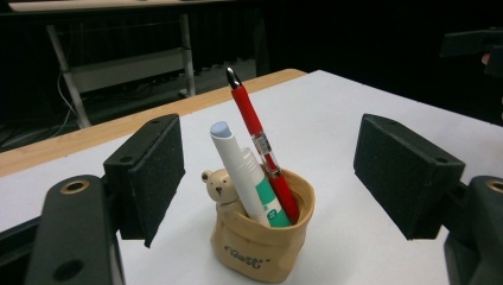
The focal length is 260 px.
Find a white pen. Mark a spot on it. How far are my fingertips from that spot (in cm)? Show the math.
Where the fingertips would meet: pixel (262, 131), depth ≈ 10.8 cm
White pen: pixel (222, 135), depth ≈ 14.4 cm
Forward = object depth - fingertip depth = 14.4 - 10.8 = 3.6 cm
Right of the fingertips ≈ -2.1 cm
Down from the fingertips ≈ 0.1 cm
Distance = √(forward² + right² + down²) = √(3.6² + (-2.1)² + 0.1²) = 4.2 cm
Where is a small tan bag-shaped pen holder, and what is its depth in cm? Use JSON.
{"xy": [258, 249], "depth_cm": 19.2}
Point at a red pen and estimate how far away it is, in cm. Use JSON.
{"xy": [240, 93], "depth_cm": 19.9}
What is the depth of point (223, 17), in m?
2.375
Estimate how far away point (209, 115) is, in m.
0.464
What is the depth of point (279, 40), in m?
1.460
